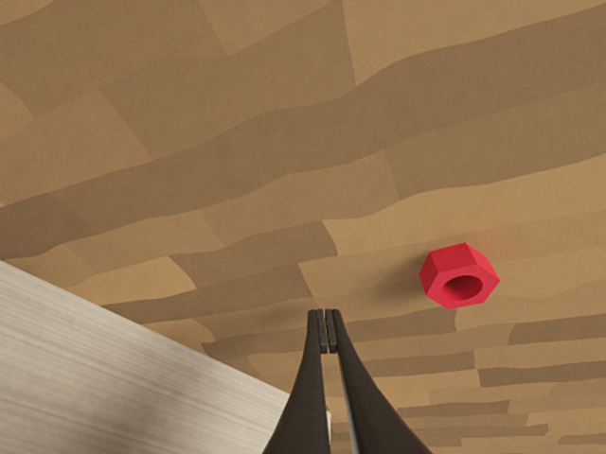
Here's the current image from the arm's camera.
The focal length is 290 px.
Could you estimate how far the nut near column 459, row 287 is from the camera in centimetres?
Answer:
The camera sees the nut near column 459, row 287 at a depth of 10 cm.
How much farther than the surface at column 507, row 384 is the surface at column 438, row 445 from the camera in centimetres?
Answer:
Taking the surface at column 507, row 384 as the reference, the surface at column 438, row 445 is farther away by 6 cm.
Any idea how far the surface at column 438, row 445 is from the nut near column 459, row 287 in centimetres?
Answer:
The 3D distance between the surface at column 438, row 445 and the nut near column 459, row 287 comes to 18 cm.
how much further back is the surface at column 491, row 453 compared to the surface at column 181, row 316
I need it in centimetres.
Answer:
Behind the surface at column 181, row 316, at a greater camera distance, sits the surface at column 491, row 453, by 8 cm.
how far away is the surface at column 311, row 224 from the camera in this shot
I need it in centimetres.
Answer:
The camera sees the surface at column 311, row 224 at a depth of 9 cm.
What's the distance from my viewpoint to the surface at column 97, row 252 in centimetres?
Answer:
The surface at column 97, row 252 lies at roughly 11 cm from the camera.
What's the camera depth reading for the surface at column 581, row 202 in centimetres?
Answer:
Seen from the camera, the surface at column 581, row 202 lies at a depth of 8 cm.
